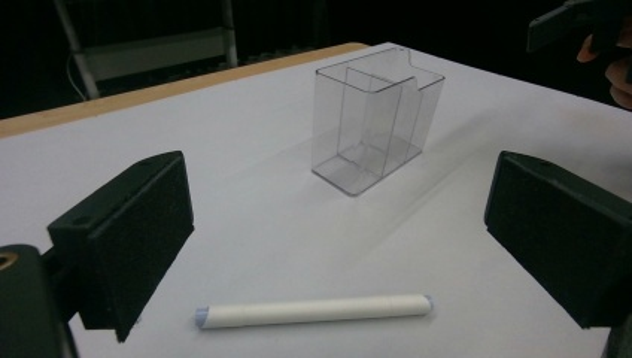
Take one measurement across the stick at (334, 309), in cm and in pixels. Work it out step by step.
Physical size: about 14.7 cm
Endpoints: (195, 318), (430, 304)
Apparent size = sqrt((430 - 195)^2 + (318 - 304)^2) = 235 px
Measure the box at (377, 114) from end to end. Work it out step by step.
Physical size: about 13.5 cm
Endpoints: (374, 183), (380, 51)
Apparent size = sqrt((380 - 374)^2 + (183 - 51)^2) = 132 px
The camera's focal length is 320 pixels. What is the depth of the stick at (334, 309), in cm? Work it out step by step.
Distance from the camera = focal length * physical size / apparent size = 320 * 14.7 / 235 = 20.0 cm
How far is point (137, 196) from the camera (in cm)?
6.9
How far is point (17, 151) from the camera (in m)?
0.335
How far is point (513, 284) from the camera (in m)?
0.234
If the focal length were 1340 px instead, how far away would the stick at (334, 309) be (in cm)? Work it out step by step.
Distance from the camera = focal length * physical size / apparent size = 1340 * 14.7 / 235 = 83.8 cm
